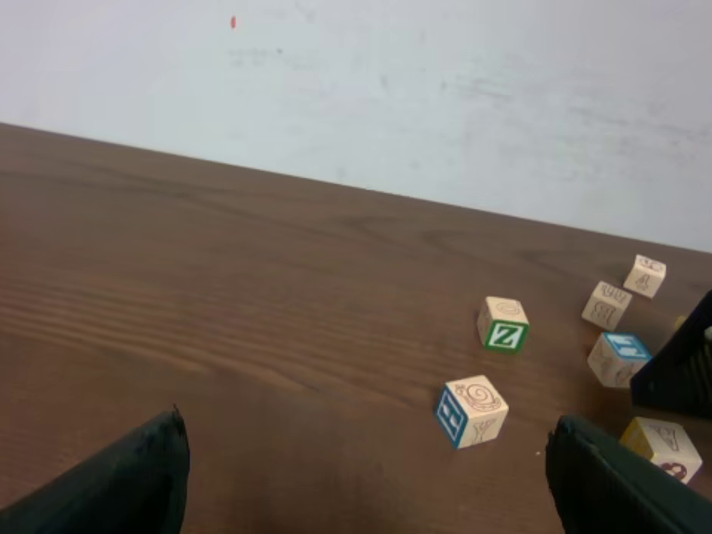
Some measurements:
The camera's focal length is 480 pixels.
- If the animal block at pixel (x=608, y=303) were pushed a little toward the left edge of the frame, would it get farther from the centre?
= no
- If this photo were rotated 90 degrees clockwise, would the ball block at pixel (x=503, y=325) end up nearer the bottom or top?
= bottom
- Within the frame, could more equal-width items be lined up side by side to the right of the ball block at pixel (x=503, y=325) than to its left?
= no
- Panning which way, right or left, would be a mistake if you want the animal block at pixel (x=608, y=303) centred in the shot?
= left
